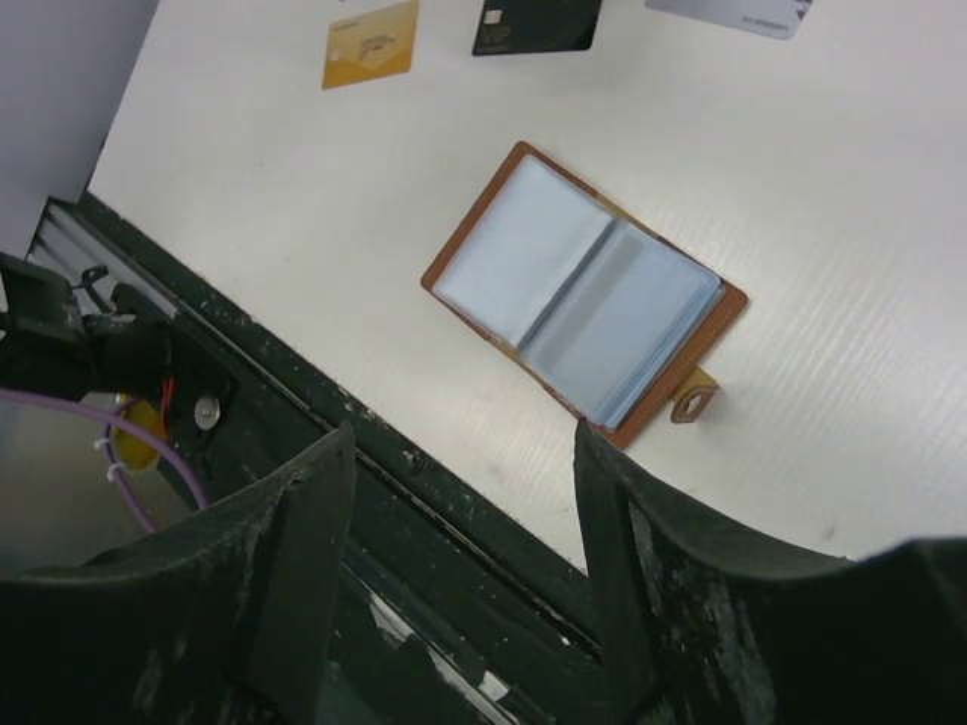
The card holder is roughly 9.9 centimeters across.
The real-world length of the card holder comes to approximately 16.9 centimeters.
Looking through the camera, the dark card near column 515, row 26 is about 37.4 centimeters away.
